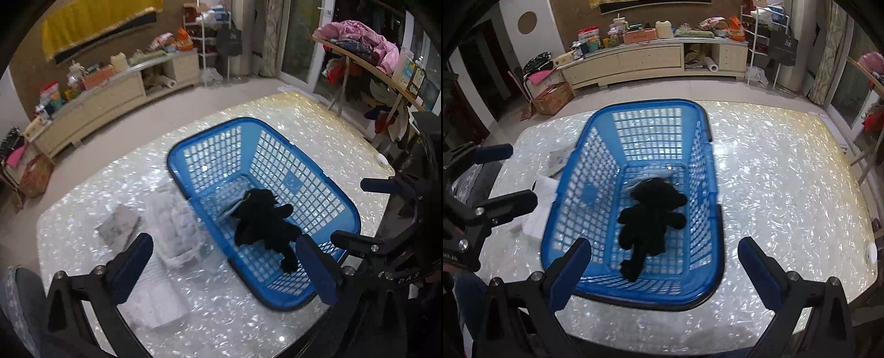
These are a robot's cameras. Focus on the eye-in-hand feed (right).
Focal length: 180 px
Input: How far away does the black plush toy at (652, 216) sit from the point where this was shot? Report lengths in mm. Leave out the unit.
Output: 237
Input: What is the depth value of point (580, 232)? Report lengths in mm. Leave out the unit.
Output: 204
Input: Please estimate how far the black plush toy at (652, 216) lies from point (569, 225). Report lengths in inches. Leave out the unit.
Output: 4.4
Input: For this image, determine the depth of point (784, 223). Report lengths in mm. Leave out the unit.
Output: 256
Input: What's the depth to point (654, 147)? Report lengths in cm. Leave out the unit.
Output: 32.5
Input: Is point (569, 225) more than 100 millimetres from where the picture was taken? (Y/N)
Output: Y
